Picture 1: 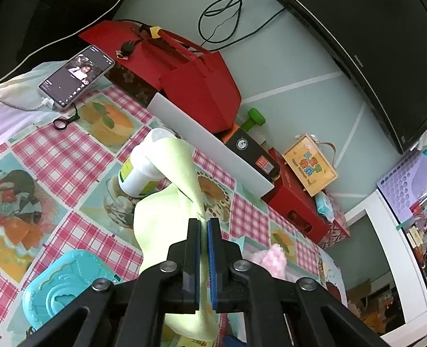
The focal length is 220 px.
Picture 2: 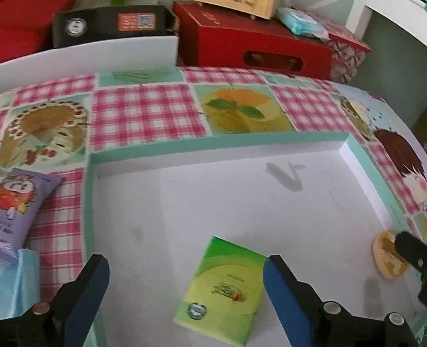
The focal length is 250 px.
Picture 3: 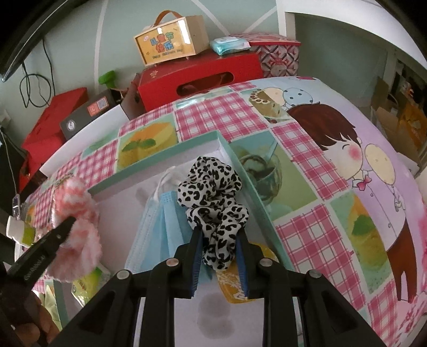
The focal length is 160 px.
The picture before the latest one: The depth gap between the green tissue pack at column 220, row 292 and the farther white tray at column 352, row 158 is 0.132 m.
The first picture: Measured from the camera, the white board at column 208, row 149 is 0.546 m away.
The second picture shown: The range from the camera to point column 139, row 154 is 0.199 m.
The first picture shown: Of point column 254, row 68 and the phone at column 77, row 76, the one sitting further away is point column 254, row 68.
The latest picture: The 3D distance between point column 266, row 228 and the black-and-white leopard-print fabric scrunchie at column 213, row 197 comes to 0.050 m.
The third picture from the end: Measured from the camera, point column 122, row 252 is 0.233 m away.
